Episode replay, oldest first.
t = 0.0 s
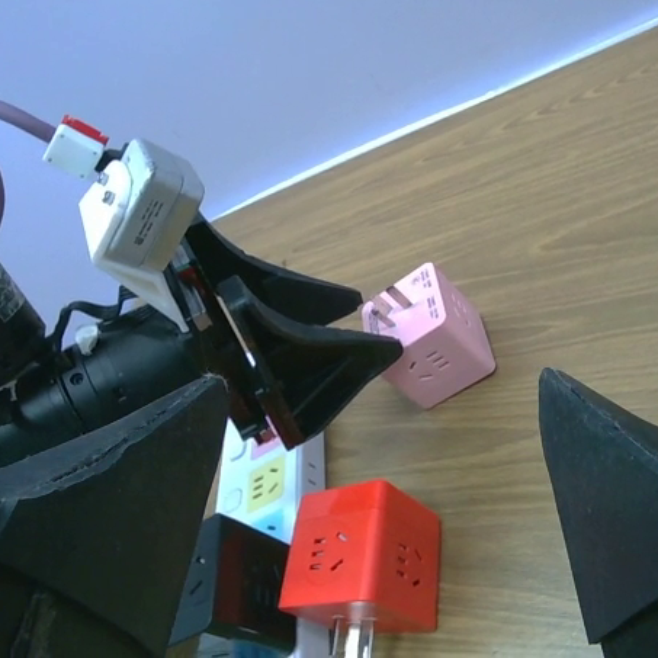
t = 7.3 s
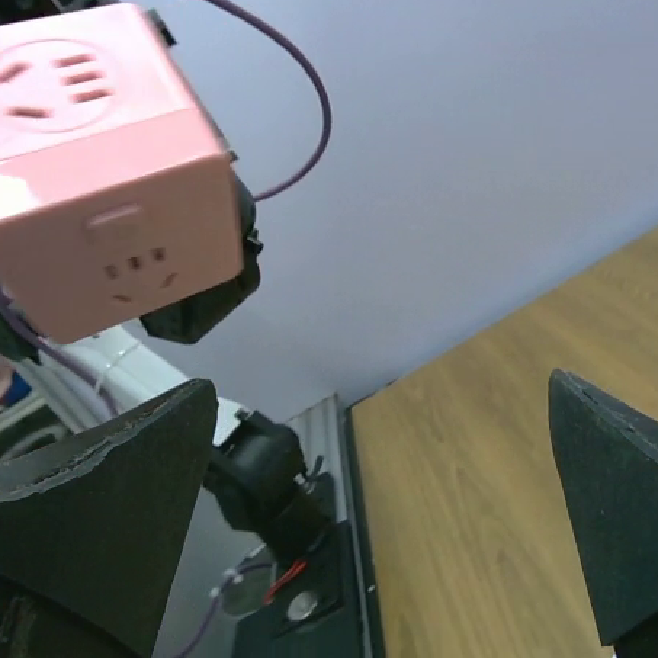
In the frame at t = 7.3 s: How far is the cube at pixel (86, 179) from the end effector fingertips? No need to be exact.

9 centimetres

